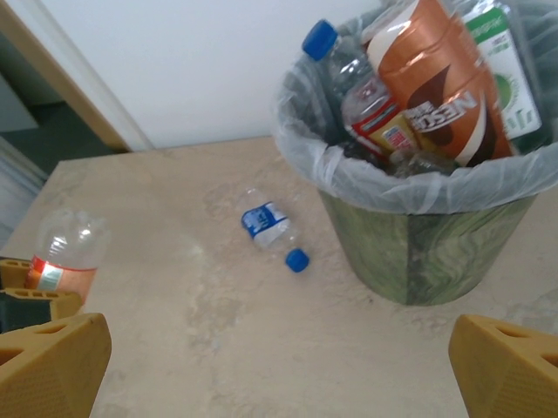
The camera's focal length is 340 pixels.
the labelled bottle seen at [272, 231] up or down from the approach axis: down
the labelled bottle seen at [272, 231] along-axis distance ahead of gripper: 36.9 cm
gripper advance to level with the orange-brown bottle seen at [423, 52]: 15.6 cm
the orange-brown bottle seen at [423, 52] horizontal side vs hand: right
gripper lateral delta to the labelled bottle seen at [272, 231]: left 1.2 cm
